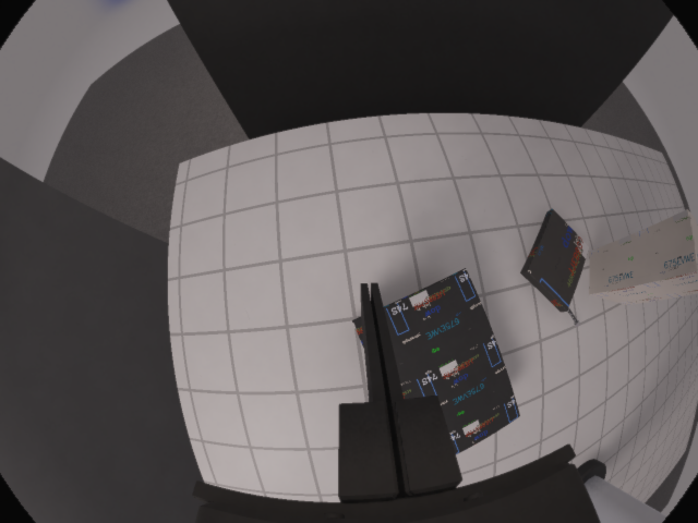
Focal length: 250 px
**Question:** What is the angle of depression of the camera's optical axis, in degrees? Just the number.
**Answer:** 77

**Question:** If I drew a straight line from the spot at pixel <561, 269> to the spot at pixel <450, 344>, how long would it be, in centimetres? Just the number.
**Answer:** 15.7

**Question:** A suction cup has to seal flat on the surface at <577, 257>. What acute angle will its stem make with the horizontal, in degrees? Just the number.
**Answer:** 90

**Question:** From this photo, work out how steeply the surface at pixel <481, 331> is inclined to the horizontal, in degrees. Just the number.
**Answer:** 0

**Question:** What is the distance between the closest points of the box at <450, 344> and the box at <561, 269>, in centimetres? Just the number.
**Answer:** 7.4

